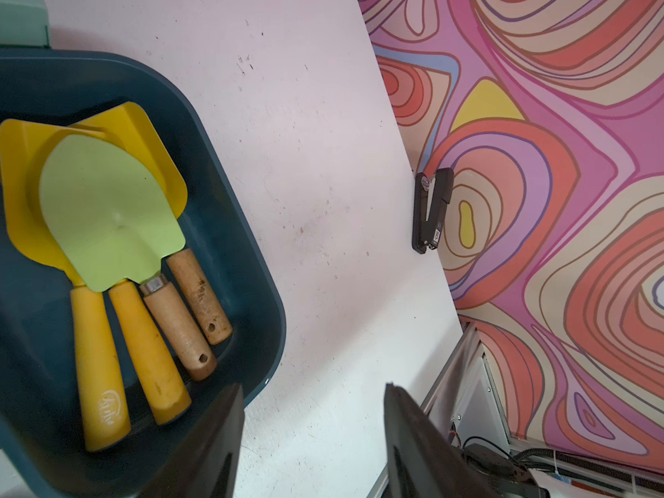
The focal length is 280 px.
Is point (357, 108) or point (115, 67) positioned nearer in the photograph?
point (115, 67)

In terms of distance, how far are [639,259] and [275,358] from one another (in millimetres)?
554

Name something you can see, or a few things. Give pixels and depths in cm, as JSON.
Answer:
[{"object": "dark teal tub", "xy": [214, 181], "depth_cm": 21.6}]

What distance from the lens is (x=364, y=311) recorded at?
1.320 ft

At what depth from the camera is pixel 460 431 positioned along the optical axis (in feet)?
1.747

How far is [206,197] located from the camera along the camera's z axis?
23.1 centimetres

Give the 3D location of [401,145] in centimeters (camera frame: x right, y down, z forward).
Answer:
(13.1, -18.5, 54.2)

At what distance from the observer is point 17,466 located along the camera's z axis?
0.120 meters

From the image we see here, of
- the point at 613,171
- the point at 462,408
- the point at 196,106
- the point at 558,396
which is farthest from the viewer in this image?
the point at 558,396

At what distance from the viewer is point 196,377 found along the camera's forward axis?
22.2 cm

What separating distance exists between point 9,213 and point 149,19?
21.2cm

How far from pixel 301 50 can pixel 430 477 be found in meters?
0.457

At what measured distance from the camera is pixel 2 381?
0.135 metres

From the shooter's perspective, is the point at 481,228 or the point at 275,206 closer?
the point at 275,206

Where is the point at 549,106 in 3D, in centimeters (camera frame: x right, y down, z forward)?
(33.3, -20.7, 45.3)

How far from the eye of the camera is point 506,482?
13.21 inches

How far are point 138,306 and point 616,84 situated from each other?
0.620m

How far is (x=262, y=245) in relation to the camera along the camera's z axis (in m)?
0.302
